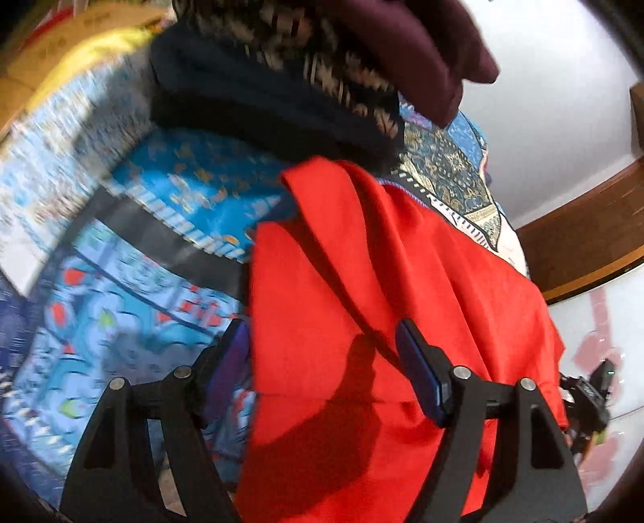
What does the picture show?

Two dark gripper jaws reach toward a red cloth lying on a blue patterned patchwork cover, with a pile of dark fabrics behind it.

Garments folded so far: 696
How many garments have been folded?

696 garments

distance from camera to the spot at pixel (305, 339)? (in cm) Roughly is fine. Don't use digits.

twelve centimetres

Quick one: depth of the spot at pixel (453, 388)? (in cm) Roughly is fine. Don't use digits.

six centimetres

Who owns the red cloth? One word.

Unknown

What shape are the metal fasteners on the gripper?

Small and round

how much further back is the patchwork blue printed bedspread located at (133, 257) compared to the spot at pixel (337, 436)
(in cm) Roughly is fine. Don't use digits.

three centimetres

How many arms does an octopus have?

Eight arms

